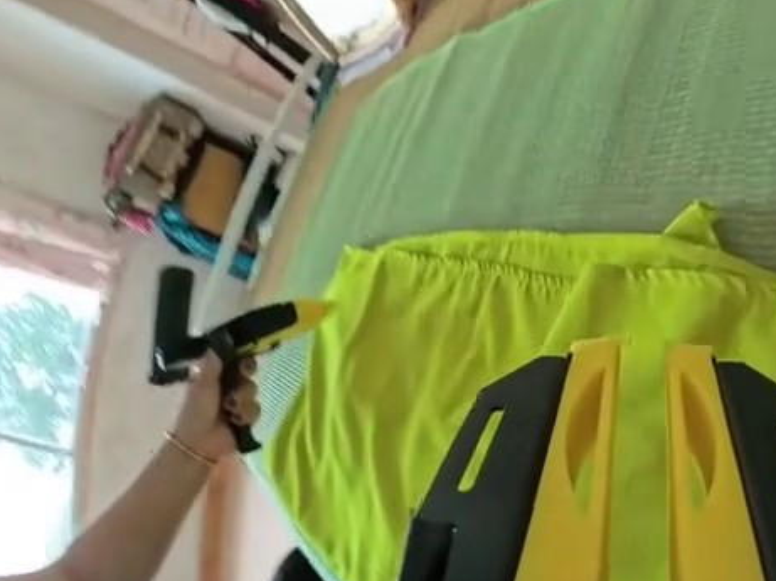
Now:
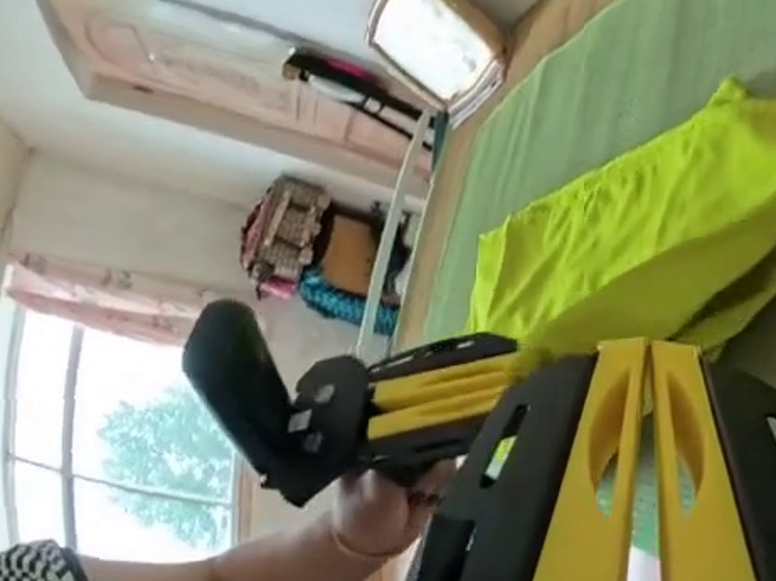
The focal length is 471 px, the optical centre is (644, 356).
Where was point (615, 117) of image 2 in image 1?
[524, 166]
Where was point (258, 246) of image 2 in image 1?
[120, 171]
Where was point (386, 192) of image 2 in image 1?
[262, 127]
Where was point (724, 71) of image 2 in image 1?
[690, 168]
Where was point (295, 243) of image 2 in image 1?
[158, 173]
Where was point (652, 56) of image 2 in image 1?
[590, 94]
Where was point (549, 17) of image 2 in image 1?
out of view
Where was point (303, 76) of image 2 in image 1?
out of view
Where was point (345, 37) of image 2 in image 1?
out of view
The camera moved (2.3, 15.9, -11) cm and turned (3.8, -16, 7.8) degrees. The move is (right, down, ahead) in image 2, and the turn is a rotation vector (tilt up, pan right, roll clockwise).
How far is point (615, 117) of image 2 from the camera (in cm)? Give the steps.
In image 1: (524, 166)
Lens distortion: too large to triangulate
Depth ≈ 54.5 cm
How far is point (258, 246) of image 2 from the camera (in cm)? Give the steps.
In image 1: (120, 171)
Lens distortion: too large to triangulate
Depth ≈ 187.3 cm
